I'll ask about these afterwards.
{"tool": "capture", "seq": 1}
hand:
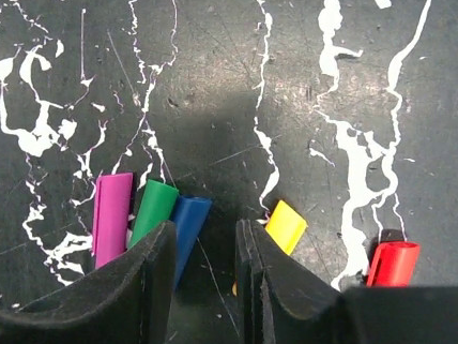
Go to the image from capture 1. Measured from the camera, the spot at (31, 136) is 0.166 metres away.
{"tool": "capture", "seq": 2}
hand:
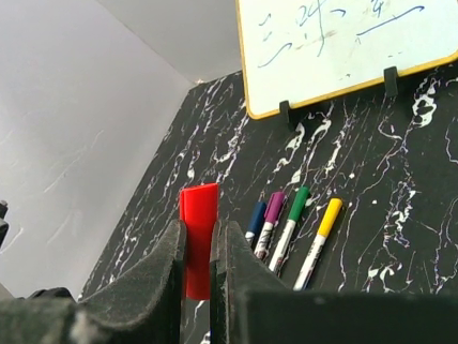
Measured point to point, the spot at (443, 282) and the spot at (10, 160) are 0.685 metres apart.
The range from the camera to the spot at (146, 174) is 0.842 metres.
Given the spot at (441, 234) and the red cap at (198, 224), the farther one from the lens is the spot at (441, 234).
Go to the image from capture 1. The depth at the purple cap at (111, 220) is 0.160 metres.
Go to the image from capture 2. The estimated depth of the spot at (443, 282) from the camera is 0.317 metres.
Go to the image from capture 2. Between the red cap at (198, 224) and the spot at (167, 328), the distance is 0.061 metres.
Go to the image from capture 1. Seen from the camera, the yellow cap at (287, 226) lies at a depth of 0.159 metres.
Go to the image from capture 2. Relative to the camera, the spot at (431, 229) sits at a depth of 0.349 metres.
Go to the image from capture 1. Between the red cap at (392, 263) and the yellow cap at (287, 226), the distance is 0.044 metres.
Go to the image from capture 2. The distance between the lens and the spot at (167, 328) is 0.080 metres.
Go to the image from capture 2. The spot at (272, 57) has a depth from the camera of 0.574 metres.
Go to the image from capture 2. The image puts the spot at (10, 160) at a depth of 0.723 metres.
